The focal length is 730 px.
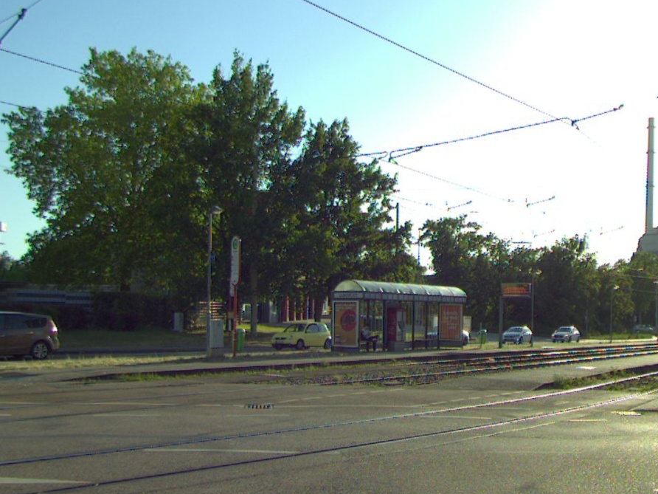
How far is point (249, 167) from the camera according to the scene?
47693mm

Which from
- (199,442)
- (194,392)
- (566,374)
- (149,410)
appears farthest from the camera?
(566,374)

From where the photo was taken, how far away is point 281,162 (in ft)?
154

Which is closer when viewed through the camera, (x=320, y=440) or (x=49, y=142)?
(x=320, y=440)

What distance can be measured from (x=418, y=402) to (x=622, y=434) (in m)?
4.15

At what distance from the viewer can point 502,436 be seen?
9.28 m

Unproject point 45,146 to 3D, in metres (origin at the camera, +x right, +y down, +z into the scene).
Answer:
(-19.55, -6.57, 51.80)

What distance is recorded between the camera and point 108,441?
8.62 meters

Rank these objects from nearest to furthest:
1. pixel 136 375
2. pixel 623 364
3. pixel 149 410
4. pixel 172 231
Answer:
pixel 149 410, pixel 136 375, pixel 623 364, pixel 172 231

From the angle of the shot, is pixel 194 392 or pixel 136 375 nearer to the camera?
pixel 194 392

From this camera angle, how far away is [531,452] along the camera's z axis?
8201 millimetres

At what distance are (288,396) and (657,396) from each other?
24.9 ft

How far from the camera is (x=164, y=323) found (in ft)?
150

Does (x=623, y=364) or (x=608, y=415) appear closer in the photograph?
(x=608, y=415)

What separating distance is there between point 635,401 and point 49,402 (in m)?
10.7

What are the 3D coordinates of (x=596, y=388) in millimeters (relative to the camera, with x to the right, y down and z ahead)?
(6177, 3113, 16331)

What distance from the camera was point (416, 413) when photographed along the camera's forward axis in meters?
11.4

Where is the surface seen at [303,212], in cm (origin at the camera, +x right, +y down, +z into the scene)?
(-156, -203, 4585)

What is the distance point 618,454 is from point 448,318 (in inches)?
1189

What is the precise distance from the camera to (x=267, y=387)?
15.1m

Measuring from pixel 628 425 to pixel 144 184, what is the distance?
38846mm

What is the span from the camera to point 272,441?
29.1 ft

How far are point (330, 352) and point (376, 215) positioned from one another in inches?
1191
